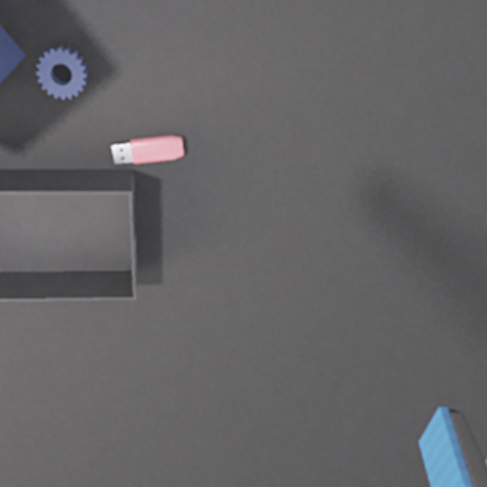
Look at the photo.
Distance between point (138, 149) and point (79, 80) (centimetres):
5.2
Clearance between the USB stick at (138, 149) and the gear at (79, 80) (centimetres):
3.5
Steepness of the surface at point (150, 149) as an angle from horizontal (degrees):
2
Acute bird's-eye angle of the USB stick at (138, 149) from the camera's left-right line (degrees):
3
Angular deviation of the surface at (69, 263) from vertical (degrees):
89
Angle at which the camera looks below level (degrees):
60
